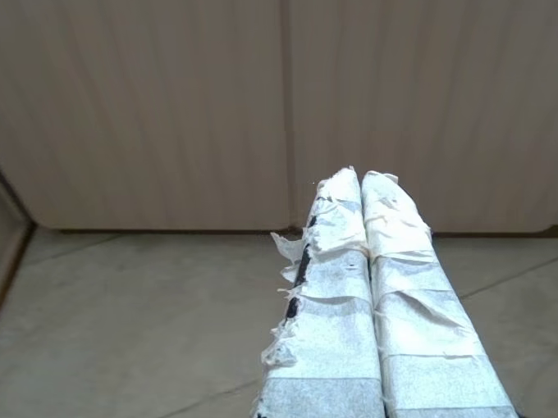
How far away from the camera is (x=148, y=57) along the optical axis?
636 mm

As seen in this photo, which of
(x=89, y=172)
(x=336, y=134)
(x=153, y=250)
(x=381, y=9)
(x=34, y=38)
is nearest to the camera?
(x=381, y=9)

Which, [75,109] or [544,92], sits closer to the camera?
[544,92]

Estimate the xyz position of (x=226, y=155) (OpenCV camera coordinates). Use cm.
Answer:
(-7.1, -7.3, 75.2)

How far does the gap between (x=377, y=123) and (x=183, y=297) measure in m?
0.41

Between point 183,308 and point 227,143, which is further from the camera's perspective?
point 183,308

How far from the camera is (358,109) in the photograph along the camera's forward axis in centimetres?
67.3

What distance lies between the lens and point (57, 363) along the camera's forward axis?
801 millimetres

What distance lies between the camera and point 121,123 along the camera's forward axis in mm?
719

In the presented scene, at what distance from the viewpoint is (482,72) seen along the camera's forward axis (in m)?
0.62

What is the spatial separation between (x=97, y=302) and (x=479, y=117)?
2.077 ft

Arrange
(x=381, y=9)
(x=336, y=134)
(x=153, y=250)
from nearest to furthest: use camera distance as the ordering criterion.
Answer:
1. (x=381, y=9)
2. (x=336, y=134)
3. (x=153, y=250)

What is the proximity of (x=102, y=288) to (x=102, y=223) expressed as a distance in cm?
10.5

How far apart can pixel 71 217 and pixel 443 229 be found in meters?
0.60

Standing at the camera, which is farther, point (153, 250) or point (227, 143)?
point (153, 250)

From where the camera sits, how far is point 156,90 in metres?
0.67

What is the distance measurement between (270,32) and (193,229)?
0.40 meters

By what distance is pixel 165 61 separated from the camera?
640 mm

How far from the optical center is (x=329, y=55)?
0.61m

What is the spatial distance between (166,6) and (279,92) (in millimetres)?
160

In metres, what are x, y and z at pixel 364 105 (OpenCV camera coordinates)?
(0.108, -0.129, 0.668)

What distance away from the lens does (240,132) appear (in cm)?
71.6

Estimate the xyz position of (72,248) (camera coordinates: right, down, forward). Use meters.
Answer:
(-0.348, 0.069, 0.935)
